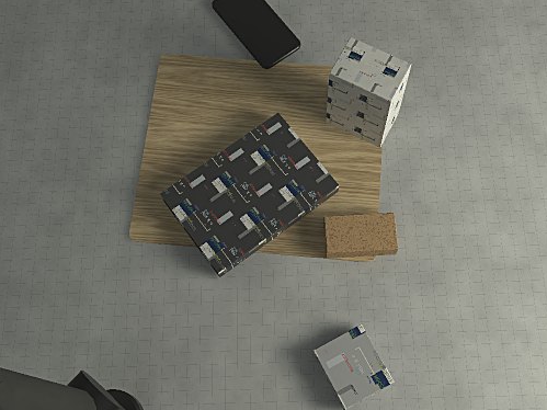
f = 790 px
the book seen at [249, 193] z distance from camera: 45.1 inches
distance camera to the point at [255, 182]: 45.3 inches
camera-to-box seen at [353, 367] distance: 41.9 inches
camera range to the point at [86, 202]: 46.6 inches
depth at the point at [254, 225]: 44.5 inches
camera depth of the point at [203, 205]: 45.0 inches
